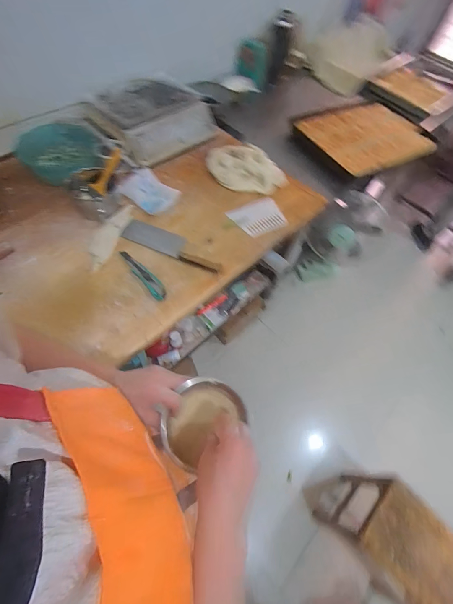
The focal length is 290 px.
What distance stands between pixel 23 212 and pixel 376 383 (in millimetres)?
2389

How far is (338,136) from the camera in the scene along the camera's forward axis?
3.717ft

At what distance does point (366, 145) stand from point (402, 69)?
907mm

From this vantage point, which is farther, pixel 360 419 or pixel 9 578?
pixel 360 419

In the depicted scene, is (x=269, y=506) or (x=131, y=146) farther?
(x=269, y=506)

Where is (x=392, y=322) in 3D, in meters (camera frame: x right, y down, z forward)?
(1.168, 0.143, 2.021)

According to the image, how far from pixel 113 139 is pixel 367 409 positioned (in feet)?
7.811

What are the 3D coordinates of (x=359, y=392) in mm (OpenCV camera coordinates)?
(1051, 719, 2273)

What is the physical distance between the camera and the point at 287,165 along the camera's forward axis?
4.496 ft

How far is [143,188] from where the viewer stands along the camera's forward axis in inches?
34.03

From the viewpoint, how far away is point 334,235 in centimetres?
146.1

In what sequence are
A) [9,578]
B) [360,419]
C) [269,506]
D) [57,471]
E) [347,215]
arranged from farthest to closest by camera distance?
[360,419] > [347,215] > [269,506] > [57,471] > [9,578]

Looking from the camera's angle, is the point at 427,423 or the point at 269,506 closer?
the point at 269,506

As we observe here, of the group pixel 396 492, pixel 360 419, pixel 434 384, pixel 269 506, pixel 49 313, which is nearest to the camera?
pixel 49 313

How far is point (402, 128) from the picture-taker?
1223 millimetres

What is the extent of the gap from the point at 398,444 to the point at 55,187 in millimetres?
2557

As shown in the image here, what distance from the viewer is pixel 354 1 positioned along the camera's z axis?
167.2 centimetres

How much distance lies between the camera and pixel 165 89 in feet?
3.298

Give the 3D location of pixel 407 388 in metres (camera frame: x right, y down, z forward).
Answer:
(1.318, 0.632, 2.096)

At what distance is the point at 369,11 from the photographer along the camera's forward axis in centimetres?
180.9

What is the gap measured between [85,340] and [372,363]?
217.5cm

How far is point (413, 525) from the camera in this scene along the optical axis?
32.44 inches

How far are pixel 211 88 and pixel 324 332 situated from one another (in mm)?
1689
